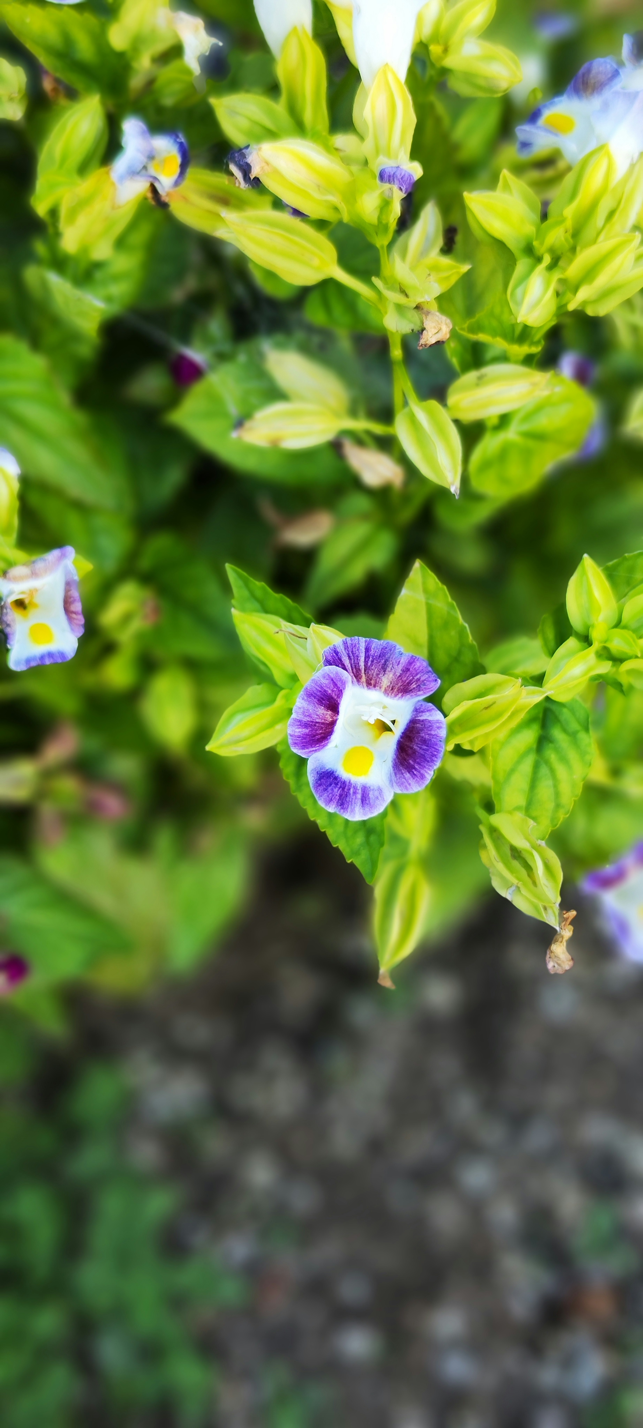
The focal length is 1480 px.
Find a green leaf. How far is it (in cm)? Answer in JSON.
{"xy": [239, 404], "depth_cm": 29.3}
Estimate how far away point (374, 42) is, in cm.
23.9
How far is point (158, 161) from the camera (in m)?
0.26
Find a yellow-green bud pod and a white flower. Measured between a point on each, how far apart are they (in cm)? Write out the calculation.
Yellow-green bud pod: pixel (282, 246), depth ≈ 24.2 cm
White flower: pixel (149, 162), depth ≈ 26.0 cm
Gap in the image plane ≈ 3.1 cm
Depth gap = 26.0 - 24.2 = 1.8 cm
Straight-line distance = √(gap in the image plane² + depth gap²) = √(3.1² + 1.8²) = 3.6 cm
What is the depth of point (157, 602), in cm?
32.5
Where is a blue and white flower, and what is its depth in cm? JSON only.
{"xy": [367, 727], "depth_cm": 23.7}
